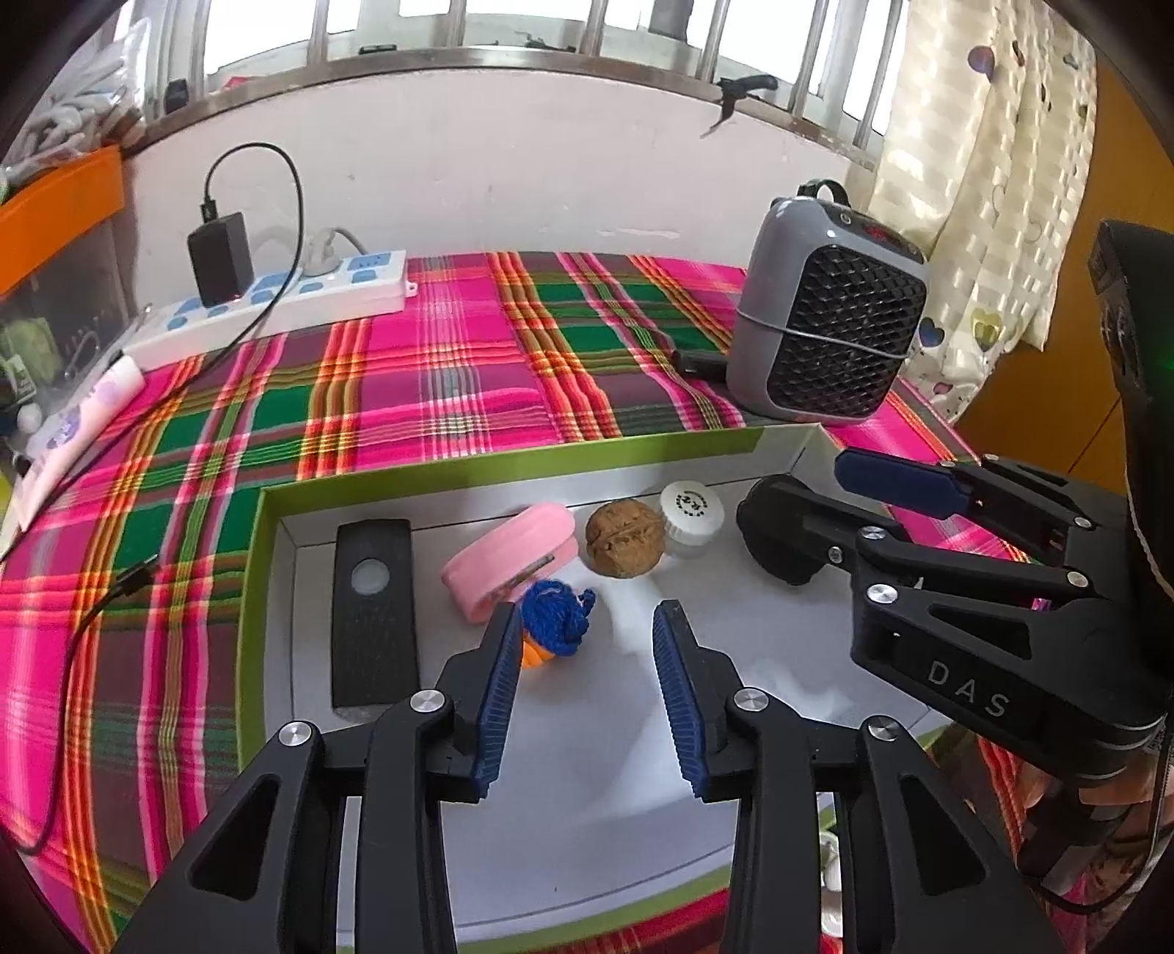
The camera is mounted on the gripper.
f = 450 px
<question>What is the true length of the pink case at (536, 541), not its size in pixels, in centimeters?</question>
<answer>Around 4.7 centimeters.</answer>
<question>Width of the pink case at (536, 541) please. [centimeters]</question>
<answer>Around 2.0 centimeters.</answer>
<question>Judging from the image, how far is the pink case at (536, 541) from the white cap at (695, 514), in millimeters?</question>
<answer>Around 62 millimeters.</answer>
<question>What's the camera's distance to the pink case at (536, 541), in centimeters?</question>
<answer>Around 14.3 centimeters.</answer>
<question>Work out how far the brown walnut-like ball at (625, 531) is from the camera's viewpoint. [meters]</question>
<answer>Around 0.153 meters.</answer>
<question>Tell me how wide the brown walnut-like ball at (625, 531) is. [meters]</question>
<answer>Around 0.028 meters.</answer>
